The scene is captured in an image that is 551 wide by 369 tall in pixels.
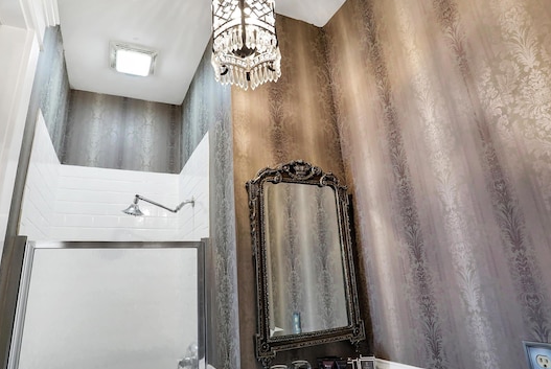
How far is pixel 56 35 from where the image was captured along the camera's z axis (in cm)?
197

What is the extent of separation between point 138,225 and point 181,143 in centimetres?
83

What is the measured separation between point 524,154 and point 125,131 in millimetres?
2871

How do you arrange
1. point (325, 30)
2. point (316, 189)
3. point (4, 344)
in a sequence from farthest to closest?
point (325, 30)
point (316, 189)
point (4, 344)

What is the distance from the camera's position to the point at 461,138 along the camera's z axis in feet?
4.16

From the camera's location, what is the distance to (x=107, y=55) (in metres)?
2.38

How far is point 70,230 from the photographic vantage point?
8.05 ft

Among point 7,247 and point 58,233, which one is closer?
point 7,247

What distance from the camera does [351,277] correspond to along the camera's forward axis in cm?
169

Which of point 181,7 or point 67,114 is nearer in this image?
point 181,7

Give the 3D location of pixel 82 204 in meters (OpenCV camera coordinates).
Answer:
(-1.51, 0.15, 2.53)

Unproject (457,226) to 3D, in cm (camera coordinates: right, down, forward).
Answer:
(68, 16, 126)

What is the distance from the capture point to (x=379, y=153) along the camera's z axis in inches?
65.5

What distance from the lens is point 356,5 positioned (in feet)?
6.22

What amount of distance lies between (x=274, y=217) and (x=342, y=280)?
0.47 meters

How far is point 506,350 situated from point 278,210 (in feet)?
3.28

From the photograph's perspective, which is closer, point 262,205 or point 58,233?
point 262,205

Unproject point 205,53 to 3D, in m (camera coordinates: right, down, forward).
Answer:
(-0.51, -0.96, 2.37)

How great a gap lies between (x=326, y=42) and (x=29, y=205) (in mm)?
1956

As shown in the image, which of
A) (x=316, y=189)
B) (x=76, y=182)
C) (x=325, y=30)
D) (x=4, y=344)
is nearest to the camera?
(x=4, y=344)

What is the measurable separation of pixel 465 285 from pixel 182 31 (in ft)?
6.98

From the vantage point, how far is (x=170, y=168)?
302cm

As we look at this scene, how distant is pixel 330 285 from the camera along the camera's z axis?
1.66 metres
